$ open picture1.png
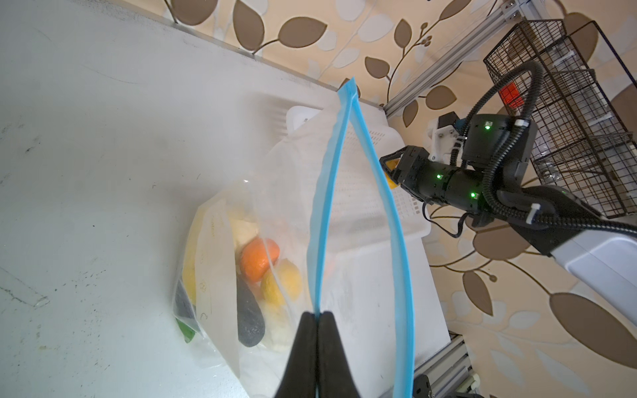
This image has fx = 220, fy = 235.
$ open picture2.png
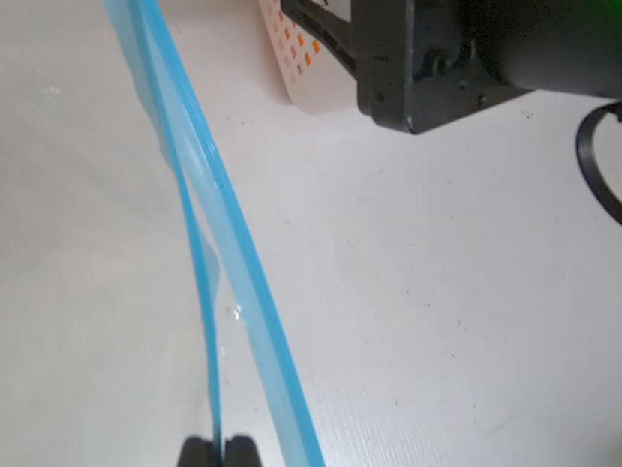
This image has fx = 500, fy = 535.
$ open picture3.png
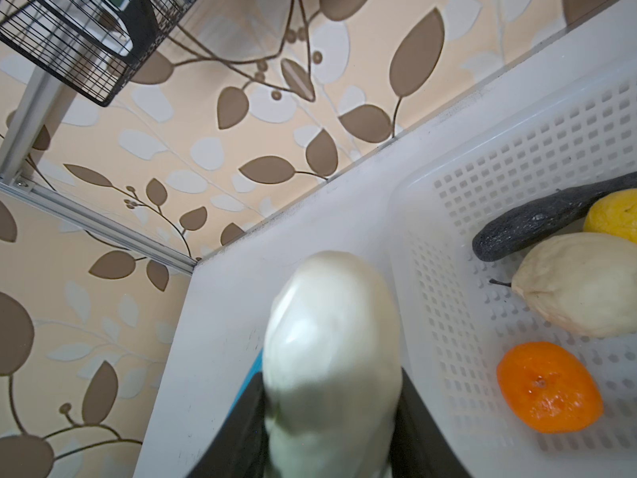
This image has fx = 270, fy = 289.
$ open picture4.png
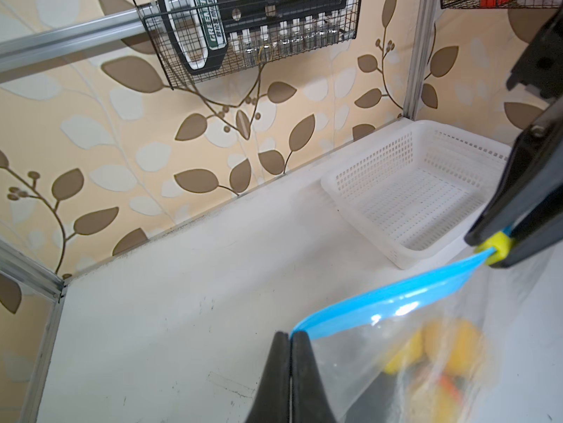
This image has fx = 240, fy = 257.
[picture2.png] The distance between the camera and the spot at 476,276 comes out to 0.38 meters.
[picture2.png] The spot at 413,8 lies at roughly 0.13 meters from the camera.
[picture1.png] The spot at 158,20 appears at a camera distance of 0.43 meters.
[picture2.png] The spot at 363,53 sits 0.14 meters from the camera.
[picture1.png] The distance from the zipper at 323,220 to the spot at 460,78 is 0.77 meters.
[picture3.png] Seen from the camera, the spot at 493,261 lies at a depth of 0.28 meters.
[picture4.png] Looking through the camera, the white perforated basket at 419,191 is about 0.56 meters away.
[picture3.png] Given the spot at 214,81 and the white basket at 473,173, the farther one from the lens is the spot at 214,81.
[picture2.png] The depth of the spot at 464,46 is 0.14 meters.
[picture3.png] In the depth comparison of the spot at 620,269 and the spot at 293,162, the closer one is the spot at 620,269.
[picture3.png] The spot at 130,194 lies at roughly 0.63 meters from the camera.
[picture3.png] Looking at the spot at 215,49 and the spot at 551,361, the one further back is the spot at 215,49.
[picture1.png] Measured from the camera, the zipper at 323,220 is 0.12 meters away.
